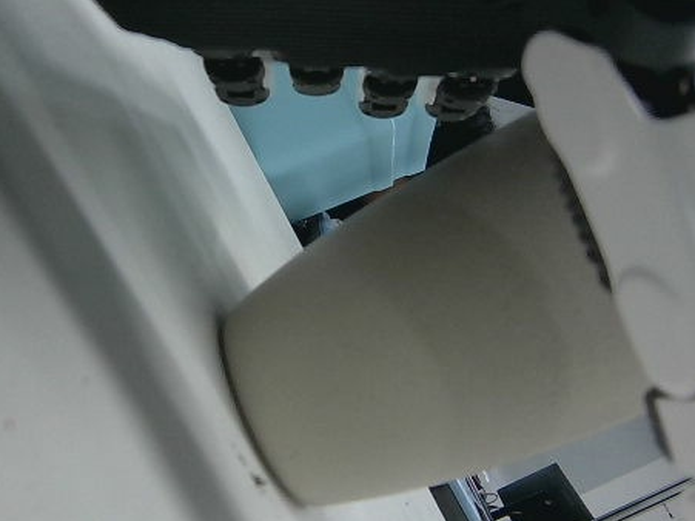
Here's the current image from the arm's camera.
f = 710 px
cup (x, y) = (439, 336)
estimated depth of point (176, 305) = 15.2 centimeters.
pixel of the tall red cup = Tall red cup not visible.
